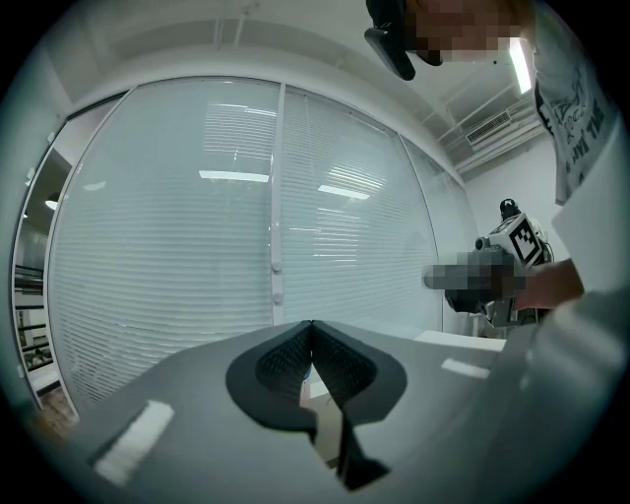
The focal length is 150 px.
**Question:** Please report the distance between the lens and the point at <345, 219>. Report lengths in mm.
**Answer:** 637

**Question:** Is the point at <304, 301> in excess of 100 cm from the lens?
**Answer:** nope

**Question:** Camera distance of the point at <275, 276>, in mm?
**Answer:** 461

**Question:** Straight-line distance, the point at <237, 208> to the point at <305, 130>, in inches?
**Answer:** 22.8

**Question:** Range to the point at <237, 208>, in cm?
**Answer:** 47.4

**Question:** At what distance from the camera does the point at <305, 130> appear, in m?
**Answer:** 0.672

